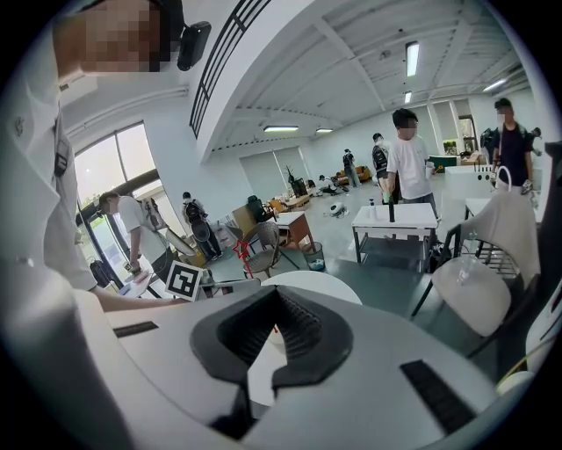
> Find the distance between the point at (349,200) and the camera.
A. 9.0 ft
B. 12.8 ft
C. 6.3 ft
B
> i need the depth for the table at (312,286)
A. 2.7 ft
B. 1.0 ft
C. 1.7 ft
C
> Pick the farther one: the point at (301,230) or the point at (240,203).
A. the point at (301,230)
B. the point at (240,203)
B
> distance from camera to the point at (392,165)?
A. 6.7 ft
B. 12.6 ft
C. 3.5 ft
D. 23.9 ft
C
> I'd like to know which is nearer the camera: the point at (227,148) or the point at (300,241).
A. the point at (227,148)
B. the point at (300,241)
B
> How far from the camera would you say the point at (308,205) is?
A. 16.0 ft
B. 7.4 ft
A
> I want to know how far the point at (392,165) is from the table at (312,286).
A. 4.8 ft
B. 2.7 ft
A
